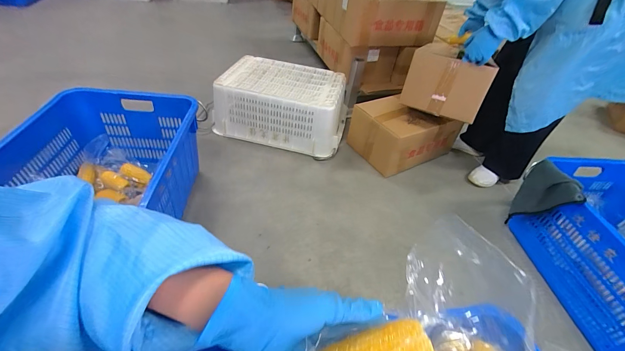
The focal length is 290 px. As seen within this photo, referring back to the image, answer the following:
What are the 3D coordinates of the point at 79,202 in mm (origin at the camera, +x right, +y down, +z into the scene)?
(-226, 26, 279)

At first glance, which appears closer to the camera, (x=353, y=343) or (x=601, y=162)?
(x=353, y=343)

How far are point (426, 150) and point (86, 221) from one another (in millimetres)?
1271

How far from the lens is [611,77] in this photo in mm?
1017

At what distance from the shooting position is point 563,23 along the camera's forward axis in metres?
0.927

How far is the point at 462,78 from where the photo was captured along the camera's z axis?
1.038 m

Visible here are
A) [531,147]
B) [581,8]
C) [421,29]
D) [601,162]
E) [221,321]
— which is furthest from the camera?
[421,29]

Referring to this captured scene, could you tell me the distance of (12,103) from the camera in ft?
4.493

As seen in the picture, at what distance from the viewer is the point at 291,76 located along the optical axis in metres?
1.403

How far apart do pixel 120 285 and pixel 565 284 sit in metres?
1.177

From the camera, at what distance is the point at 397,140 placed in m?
1.158

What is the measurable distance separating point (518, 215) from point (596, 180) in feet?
1.092

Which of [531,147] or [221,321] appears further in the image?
[531,147]

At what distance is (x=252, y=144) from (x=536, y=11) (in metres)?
1.115

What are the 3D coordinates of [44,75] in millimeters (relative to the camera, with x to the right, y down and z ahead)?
(-1431, -535, 1543)

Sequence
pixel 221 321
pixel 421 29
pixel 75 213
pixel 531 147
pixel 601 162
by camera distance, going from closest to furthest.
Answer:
1. pixel 221 321
2. pixel 75 213
3. pixel 601 162
4. pixel 531 147
5. pixel 421 29

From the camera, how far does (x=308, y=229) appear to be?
1.024 m

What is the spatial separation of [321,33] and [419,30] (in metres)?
0.627

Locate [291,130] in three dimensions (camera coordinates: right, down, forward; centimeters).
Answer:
(-9.4, -20.0, 129.6)

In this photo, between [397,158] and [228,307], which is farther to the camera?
[397,158]

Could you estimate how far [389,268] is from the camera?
92.4 cm

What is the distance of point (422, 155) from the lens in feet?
4.315

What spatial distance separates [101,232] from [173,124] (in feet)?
2.836
